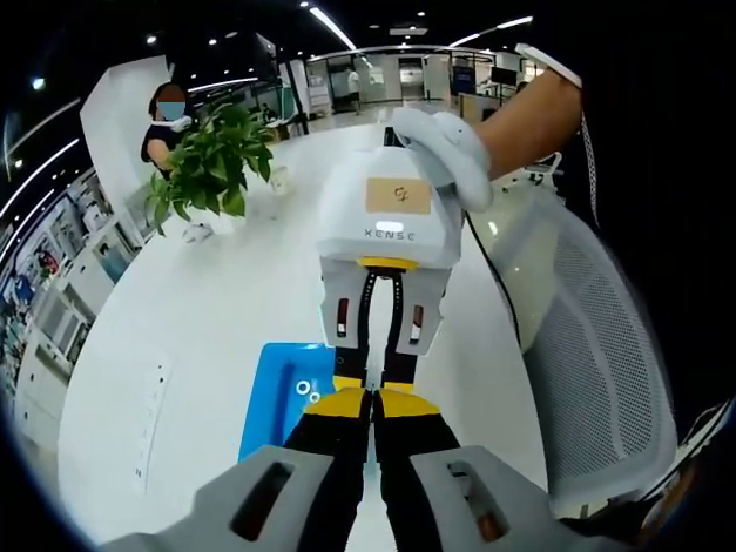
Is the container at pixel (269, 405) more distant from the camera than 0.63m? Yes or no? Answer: no
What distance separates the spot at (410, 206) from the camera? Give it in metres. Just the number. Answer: 0.094
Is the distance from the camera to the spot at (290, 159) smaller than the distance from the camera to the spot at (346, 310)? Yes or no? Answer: no
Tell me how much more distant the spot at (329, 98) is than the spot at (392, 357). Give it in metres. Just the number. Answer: 4.523
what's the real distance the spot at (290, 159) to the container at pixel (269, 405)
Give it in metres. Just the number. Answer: 1.102
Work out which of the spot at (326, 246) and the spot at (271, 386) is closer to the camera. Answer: spot at (326, 246)
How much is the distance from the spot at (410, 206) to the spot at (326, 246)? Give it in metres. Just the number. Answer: 0.038
